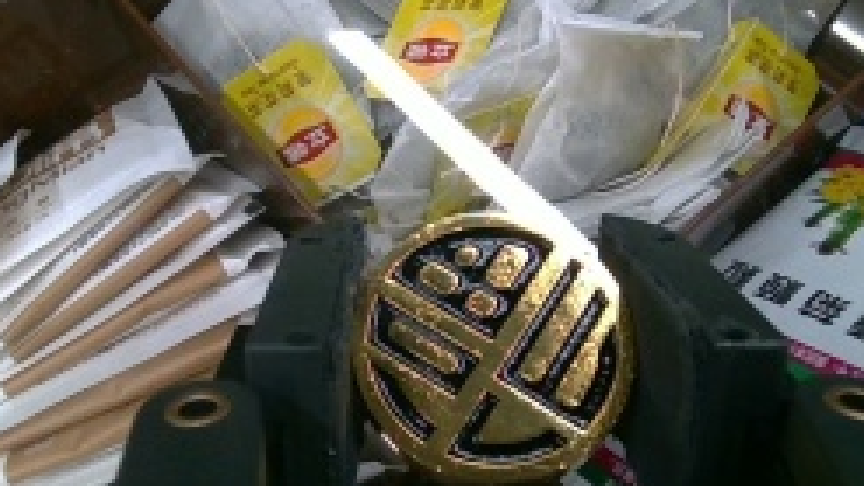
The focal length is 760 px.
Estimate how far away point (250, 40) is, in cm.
16.5
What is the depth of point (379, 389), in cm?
8.5
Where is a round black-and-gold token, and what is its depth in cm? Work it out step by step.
Position in the image: (491, 344)
Edges: (493, 215), (493, 484)
Span in the image = 484 − 215 = 269 px
True span ≈ 3.2 cm
Distance = focal length × true span ÷ span in the image = 760 × 3.2 ÷ 269 = 9.0 cm
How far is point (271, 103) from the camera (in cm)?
16.2
